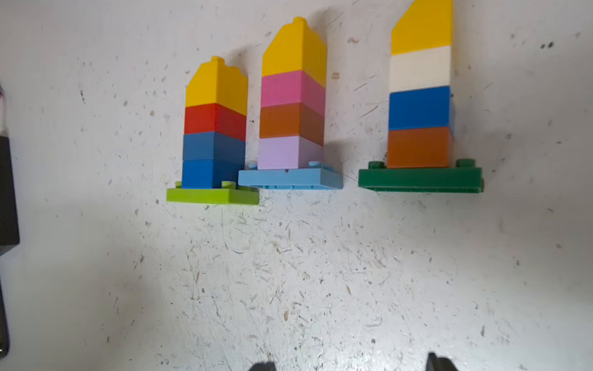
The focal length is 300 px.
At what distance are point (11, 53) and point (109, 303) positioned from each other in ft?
1.196

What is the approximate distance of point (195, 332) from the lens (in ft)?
0.862

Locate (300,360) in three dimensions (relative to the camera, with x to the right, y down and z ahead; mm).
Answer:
(4, 116, 208)

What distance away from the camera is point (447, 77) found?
0.144 metres

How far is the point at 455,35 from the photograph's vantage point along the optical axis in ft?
0.569

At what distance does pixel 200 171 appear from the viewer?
0.226 m

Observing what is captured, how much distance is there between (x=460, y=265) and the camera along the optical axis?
0.158 metres

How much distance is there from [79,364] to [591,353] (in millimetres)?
444

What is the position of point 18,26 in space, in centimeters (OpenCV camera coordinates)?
(-35.7, -19.0, 47.9)

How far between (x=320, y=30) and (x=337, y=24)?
0.54 inches

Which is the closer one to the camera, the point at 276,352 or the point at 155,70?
the point at 276,352

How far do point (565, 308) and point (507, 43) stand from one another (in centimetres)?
13.7

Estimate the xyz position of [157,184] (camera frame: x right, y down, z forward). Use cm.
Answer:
(-12.5, 0.1, 30.5)

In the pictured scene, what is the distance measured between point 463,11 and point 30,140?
0.503 metres

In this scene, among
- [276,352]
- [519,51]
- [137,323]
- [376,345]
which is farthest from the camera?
[137,323]

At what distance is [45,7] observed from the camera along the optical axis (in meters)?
0.445

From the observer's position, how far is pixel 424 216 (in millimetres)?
172

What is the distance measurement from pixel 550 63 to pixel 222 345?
28.5cm

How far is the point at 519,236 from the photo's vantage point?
14.4 centimetres

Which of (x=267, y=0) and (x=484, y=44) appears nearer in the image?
(x=484, y=44)

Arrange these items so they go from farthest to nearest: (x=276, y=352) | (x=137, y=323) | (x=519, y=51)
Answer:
1. (x=137, y=323)
2. (x=276, y=352)
3. (x=519, y=51)

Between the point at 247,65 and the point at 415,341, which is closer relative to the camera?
the point at 415,341

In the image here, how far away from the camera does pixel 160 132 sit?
12.18 inches
